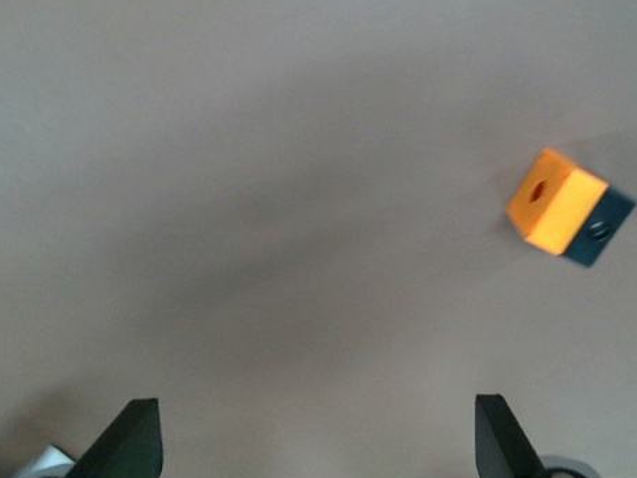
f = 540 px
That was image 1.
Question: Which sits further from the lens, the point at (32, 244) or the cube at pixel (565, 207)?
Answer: In terms of distance to the camera, between the cube at pixel (565, 207) and the point at (32, 244) the larger belongs to the point at (32, 244).

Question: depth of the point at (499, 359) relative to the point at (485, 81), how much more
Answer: Relative to the camera, the point at (499, 359) is deeper than the point at (485, 81) by 119 mm.

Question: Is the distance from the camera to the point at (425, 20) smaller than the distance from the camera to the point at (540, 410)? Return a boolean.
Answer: true

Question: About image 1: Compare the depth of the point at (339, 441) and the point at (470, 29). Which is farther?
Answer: Of the point at (339, 441) and the point at (470, 29), the camera is farther from the point at (339, 441).

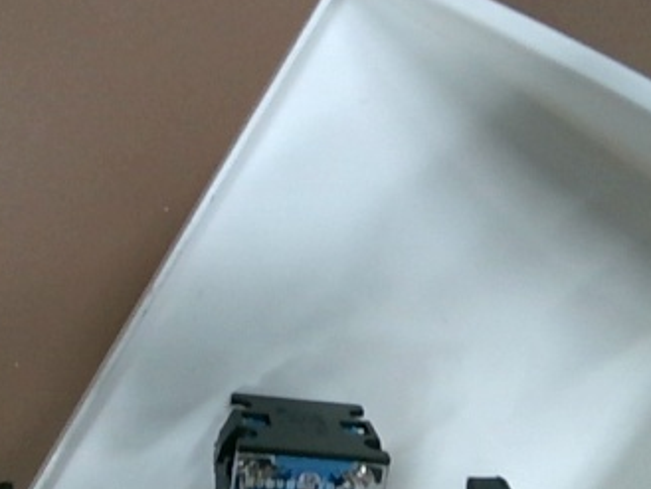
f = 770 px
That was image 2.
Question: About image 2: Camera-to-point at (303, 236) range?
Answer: Along the camera's viewing axis, the point at (303, 236) is 174 mm out.

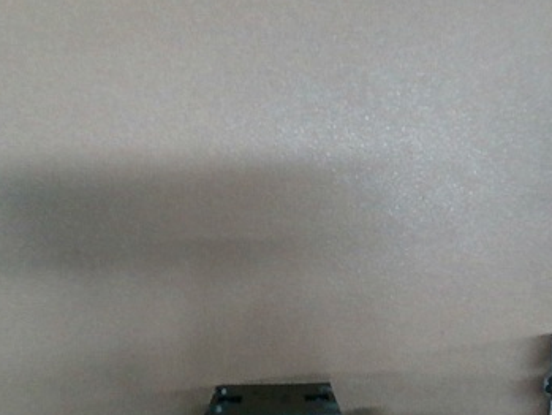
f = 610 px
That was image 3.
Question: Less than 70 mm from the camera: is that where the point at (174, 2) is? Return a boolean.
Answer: false

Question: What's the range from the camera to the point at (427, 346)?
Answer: The camera depth at the point at (427, 346) is 166 mm.

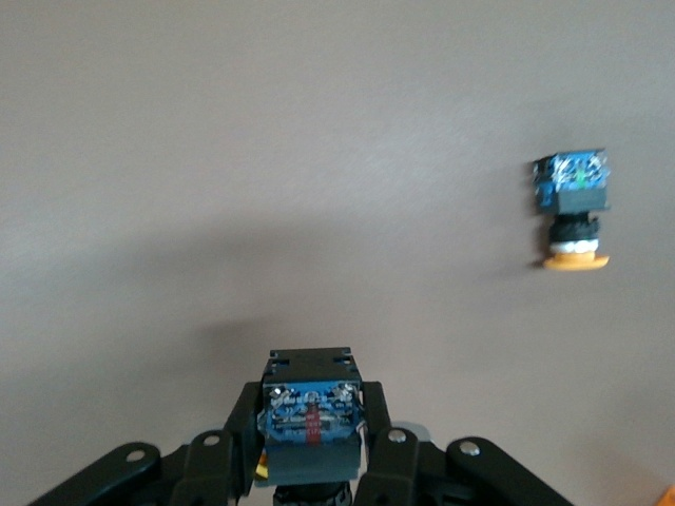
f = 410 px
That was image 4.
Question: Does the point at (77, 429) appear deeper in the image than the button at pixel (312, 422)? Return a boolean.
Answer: true

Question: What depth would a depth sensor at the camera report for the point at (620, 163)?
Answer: Relative to the camera, the point at (620, 163) sits at a depth of 290 mm.

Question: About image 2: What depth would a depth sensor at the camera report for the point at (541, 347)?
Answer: The point at (541, 347) is at a depth of 191 mm.

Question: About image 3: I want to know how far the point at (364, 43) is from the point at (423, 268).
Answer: The point at (364, 43) and the point at (423, 268) are 63 mm apart.

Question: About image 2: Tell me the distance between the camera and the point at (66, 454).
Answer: The point at (66, 454) has a depth from the camera of 179 mm.

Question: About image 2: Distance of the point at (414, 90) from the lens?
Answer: Along the camera's viewing axis, the point at (414, 90) is 167 mm out.

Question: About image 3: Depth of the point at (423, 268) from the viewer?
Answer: The distance between the lens and the point at (423, 268) is 166 mm.

